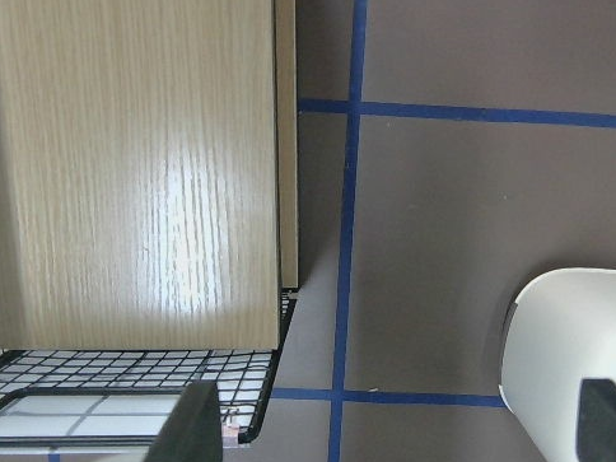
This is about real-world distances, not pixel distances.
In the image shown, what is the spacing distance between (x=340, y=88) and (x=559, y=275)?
0.747ft

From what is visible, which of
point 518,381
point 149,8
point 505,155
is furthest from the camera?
point 505,155

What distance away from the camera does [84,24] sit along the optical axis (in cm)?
36.1

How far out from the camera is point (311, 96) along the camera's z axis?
0.46m

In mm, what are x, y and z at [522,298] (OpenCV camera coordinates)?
(171, 54, 458)

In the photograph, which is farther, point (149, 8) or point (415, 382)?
point (415, 382)

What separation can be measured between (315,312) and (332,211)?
0.275 feet

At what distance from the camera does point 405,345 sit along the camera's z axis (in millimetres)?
482

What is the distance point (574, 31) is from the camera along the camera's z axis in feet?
1.48

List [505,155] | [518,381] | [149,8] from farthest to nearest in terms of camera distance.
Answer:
[505,155] → [518,381] → [149,8]

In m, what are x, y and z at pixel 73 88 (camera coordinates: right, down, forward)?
(-0.139, -0.085, 0.365)

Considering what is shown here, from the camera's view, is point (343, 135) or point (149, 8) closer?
point (149, 8)

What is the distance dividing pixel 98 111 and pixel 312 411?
0.943ft

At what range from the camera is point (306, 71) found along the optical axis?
0.46m

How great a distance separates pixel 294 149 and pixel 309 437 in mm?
245

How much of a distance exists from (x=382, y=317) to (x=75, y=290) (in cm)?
23.2

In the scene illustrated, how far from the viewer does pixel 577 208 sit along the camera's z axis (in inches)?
18.26

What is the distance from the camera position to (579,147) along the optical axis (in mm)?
459

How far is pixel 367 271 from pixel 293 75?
165 mm

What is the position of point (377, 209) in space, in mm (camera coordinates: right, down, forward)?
(56, -17, 471)

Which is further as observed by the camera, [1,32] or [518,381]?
[518,381]

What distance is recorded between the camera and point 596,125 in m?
0.46

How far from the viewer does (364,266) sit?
0.48 meters
